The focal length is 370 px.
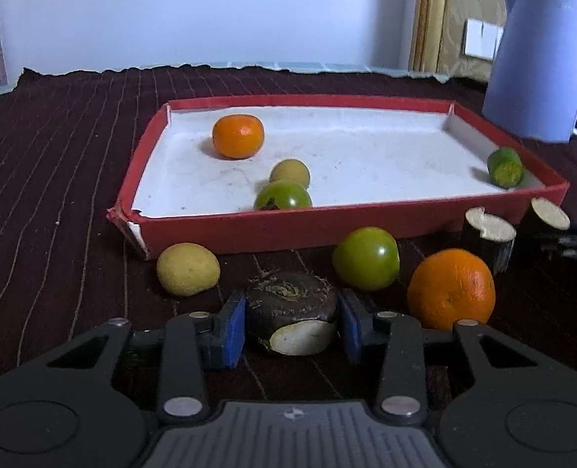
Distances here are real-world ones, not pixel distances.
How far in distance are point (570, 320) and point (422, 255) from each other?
0.10 m

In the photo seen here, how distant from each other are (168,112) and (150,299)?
0.680 ft

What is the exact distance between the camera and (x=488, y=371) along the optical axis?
6.8cm

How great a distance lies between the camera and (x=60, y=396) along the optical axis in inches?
2.30

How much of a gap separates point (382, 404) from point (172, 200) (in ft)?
0.71

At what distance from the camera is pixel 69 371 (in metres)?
0.07

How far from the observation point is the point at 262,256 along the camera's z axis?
205 mm

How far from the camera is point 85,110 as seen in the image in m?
0.41

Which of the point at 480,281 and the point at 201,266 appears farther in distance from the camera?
the point at 201,266

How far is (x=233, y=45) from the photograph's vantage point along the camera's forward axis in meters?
0.86

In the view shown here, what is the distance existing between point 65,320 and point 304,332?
118mm

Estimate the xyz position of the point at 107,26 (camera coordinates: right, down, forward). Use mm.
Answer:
(-501, -557, 809)

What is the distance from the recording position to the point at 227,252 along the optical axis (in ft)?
0.66

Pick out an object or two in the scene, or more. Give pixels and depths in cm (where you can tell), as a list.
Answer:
- dark brown water chestnut (291, 310)
- small yellow fruit (188, 268): 17.1 cm
- red tray (346, 226): 20.3 cm
- dark striped cloth (24, 201): 23.7 cm
- green tomato (282, 196): 20.5 cm

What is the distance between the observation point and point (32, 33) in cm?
78.9

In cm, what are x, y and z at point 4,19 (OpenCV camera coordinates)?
(-89.4, -64.5, 74.4)

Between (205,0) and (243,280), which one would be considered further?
(205,0)

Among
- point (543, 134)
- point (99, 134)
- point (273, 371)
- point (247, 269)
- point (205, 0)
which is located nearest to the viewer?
point (273, 371)
